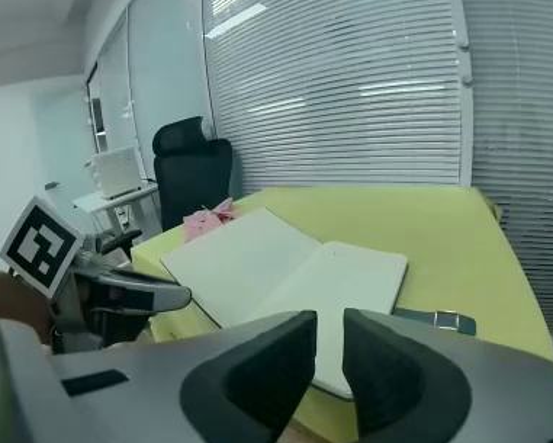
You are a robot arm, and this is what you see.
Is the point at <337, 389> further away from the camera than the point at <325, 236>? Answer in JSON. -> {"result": false}
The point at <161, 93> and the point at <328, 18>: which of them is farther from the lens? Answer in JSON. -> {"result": "point at <161, 93>"}
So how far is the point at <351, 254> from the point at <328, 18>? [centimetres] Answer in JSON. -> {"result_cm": 76.5}
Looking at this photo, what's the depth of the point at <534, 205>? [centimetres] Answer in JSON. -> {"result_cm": 37.2}
